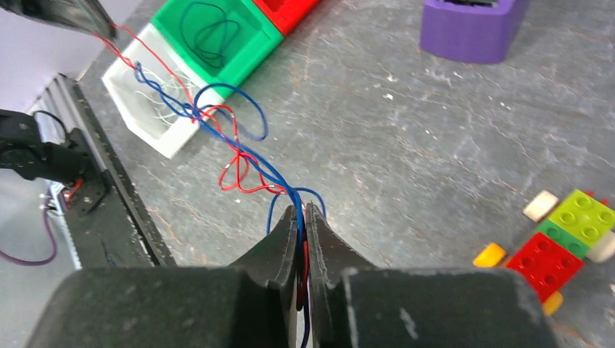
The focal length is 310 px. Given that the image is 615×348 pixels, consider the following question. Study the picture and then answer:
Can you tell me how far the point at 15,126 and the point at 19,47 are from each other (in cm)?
32.9

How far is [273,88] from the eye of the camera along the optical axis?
0.451m

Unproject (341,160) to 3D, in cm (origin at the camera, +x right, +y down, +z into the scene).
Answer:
(4.2, -1.7, 37.7)

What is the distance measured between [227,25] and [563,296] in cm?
56.4

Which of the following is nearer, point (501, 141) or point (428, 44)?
point (501, 141)

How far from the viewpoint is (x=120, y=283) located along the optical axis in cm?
3.3

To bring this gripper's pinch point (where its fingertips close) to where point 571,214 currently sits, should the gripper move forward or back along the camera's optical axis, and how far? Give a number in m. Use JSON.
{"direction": "forward", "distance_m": 0.084}

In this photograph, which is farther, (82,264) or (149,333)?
(82,264)

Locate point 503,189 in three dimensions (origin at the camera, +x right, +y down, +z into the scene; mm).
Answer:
(191, 15, 300)

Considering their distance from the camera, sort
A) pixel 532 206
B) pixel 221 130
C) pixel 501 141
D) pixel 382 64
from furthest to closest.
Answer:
pixel 221 130 → pixel 382 64 → pixel 501 141 → pixel 532 206

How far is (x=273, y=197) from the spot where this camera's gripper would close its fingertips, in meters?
0.250

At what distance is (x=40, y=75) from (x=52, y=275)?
0.473 meters

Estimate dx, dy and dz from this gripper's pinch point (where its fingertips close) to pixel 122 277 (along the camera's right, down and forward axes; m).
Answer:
(-0.018, -0.006, -0.116)

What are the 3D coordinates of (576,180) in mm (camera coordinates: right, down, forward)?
(244, 6, 279)

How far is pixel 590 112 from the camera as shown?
290mm

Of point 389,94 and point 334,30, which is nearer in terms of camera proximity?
point 389,94

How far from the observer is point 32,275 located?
545 millimetres

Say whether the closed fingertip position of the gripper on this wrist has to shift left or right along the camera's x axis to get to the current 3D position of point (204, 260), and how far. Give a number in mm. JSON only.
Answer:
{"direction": "left", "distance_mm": 133}

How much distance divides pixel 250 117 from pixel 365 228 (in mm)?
231

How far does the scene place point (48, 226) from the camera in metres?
0.566

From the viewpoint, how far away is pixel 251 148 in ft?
1.428

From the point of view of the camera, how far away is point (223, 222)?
42.0cm

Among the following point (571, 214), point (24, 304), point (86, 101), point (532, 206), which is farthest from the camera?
point (86, 101)

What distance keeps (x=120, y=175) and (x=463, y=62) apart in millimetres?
547

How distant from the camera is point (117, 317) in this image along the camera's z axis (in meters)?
0.031

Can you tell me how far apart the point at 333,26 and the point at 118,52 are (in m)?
0.478

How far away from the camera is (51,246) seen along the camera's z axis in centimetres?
55.0
